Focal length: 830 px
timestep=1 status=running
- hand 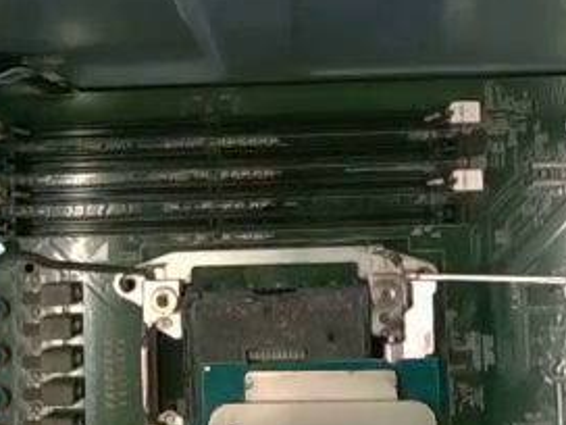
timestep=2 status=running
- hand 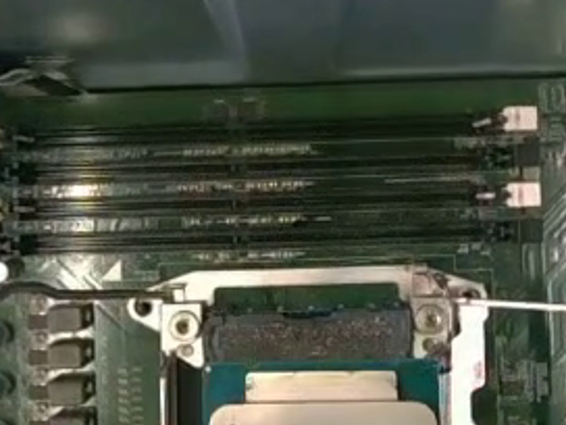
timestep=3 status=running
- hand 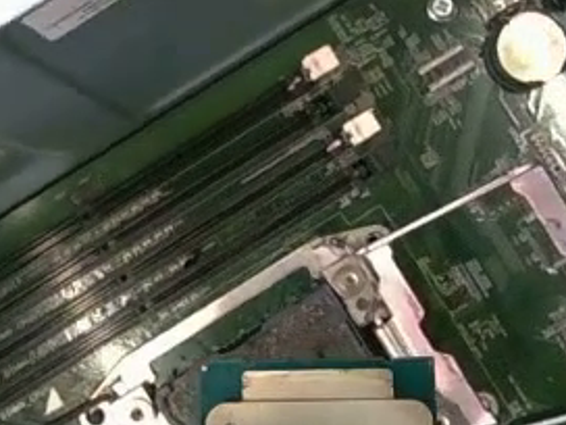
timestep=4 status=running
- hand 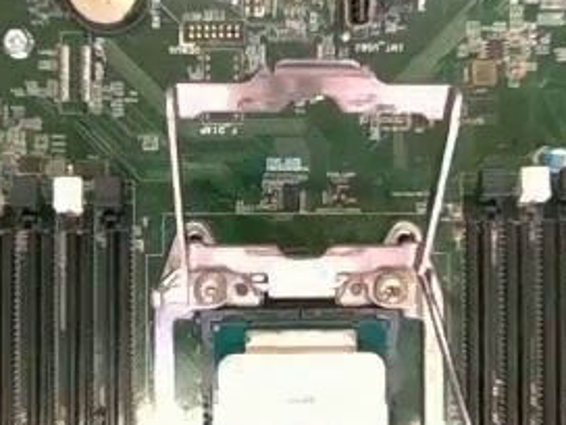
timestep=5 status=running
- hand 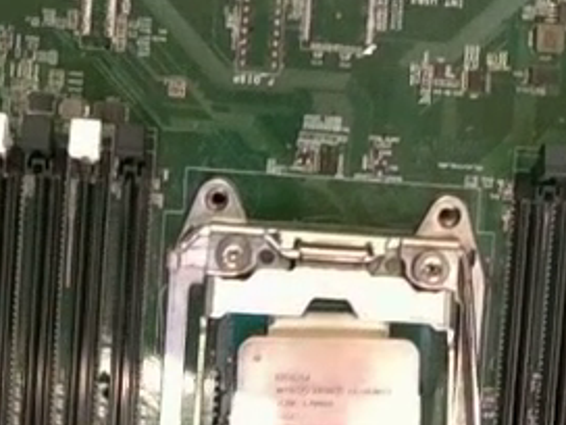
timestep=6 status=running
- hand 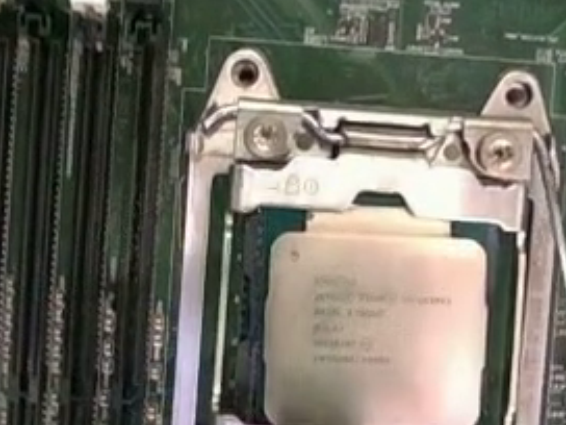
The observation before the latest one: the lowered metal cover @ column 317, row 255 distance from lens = 19.5 centimeters
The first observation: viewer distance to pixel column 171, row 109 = 26.6 centimeters
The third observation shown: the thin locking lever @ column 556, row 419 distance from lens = 23.7 centimeters
